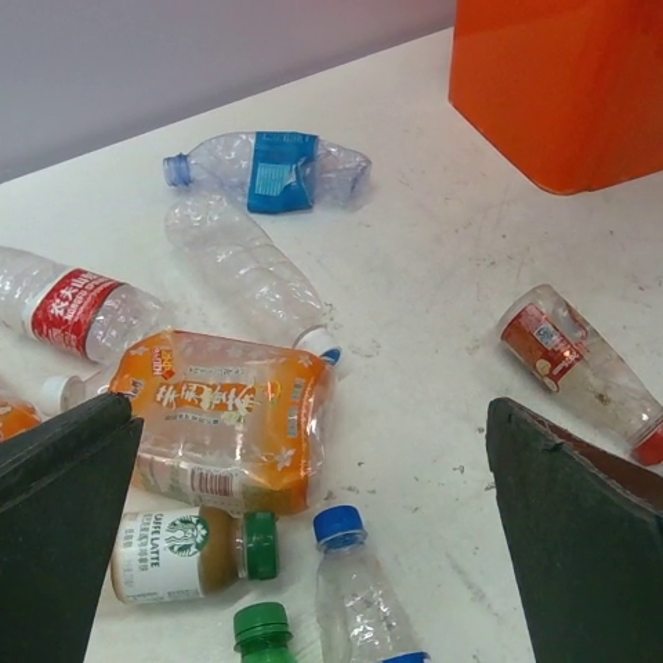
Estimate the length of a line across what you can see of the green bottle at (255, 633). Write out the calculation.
True span ≈ 2.9 cm
Edges: (235, 635), (289, 631)
Span in pixels = √((289 − 235)² + (635 − 631)²) = 54 px
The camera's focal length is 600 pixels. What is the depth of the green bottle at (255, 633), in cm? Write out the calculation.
Distance = focal length × true span ÷ span in pixels = 600 × 2.9 ÷ 54 = 32.2 cm
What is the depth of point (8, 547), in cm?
9.1
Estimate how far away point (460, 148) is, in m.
0.665
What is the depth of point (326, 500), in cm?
41.1
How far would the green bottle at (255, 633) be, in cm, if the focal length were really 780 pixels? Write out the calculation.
Distance = focal length × true span ÷ span in pixels = 780 × 2.9 ÷ 54 = 41.9 cm
